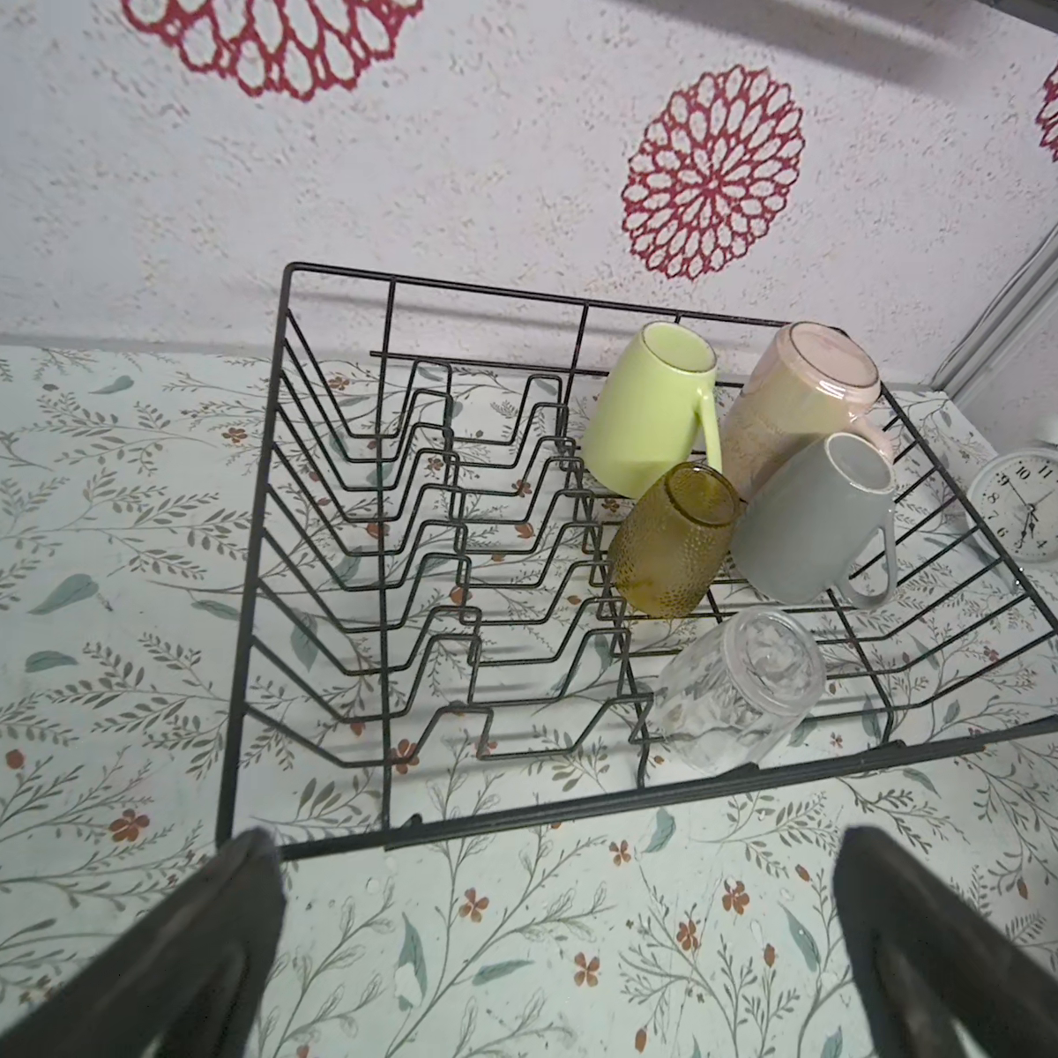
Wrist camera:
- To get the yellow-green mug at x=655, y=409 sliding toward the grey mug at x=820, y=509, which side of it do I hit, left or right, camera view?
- Left
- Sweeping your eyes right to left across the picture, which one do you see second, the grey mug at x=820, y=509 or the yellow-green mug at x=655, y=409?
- The yellow-green mug
